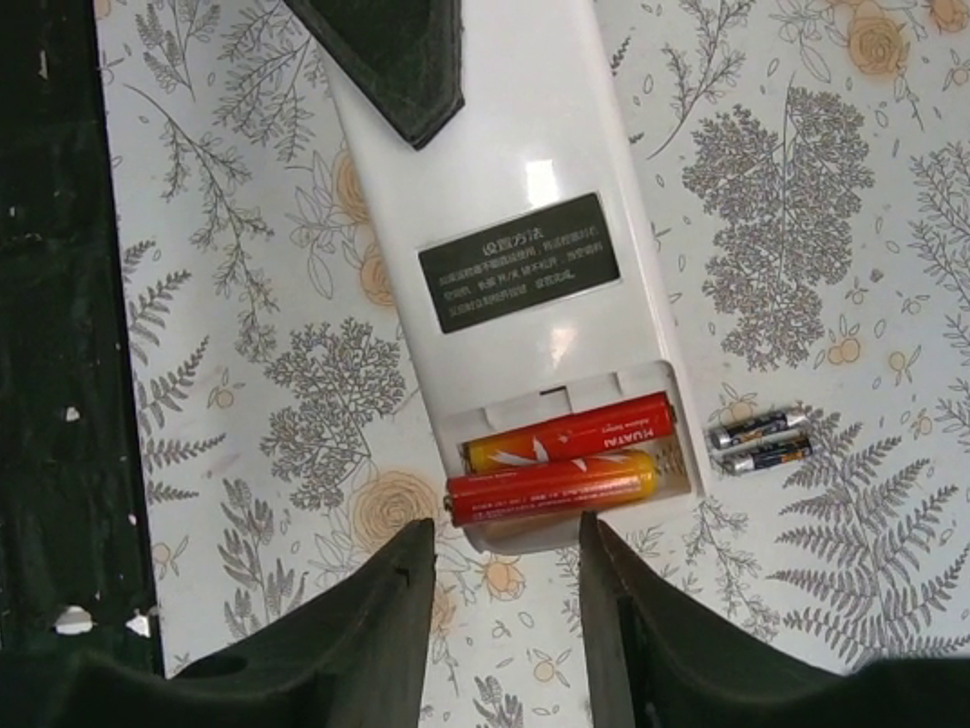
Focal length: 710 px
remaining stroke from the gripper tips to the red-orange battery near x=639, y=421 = 16 mm.
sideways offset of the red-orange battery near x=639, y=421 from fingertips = Right by 27 mm.
